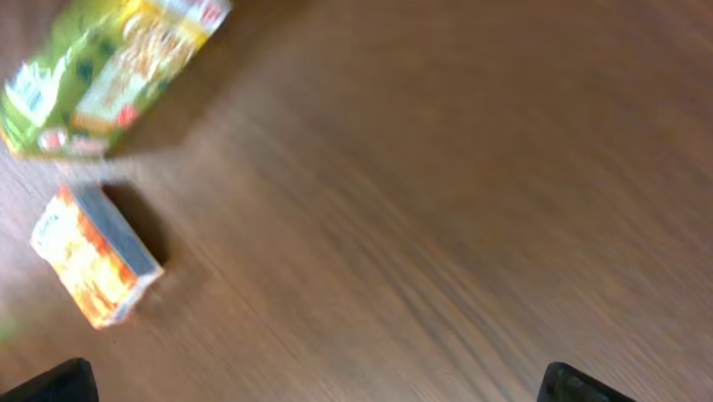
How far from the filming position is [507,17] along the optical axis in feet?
0.691

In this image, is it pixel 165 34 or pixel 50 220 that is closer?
pixel 165 34

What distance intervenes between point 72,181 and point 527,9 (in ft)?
0.910

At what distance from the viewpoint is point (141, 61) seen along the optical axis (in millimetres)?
226

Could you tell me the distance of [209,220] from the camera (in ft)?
0.851

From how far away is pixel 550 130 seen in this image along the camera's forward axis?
8.34 inches

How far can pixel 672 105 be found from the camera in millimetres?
200

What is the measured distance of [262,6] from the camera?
23.6cm

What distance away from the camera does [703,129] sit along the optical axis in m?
0.199

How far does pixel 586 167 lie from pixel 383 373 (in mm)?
142

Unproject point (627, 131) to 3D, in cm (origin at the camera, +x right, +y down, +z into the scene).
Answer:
(11.5, -2.9, 20.5)

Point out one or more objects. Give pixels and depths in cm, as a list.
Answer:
- green carton (110,62): 21.5 cm

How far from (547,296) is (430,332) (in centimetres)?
5.8

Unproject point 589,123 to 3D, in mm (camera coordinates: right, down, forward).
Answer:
(100, -33, 208)

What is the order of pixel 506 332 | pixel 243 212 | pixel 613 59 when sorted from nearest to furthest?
pixel 613 59 → pixel 506 332 → pixel 243 212

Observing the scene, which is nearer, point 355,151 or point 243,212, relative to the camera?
point 355,151

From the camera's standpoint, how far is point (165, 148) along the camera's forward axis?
260 mm

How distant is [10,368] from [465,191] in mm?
355
